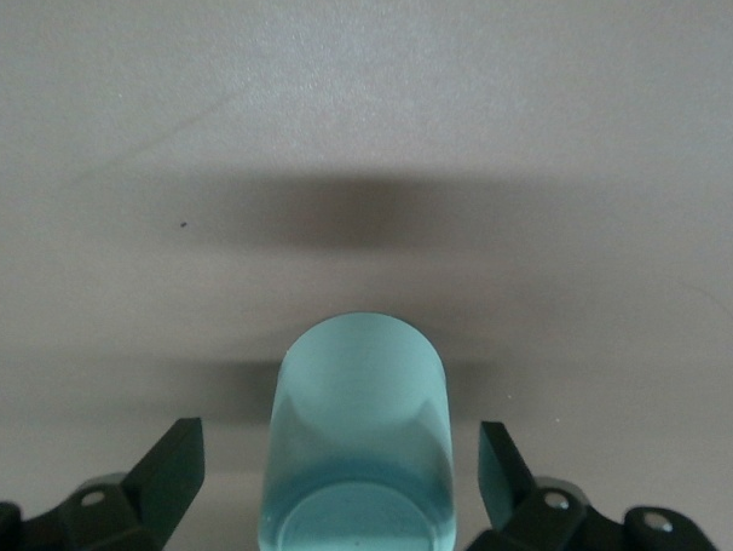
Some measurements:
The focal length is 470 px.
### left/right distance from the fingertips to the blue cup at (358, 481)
Right by 0.6 centimeters

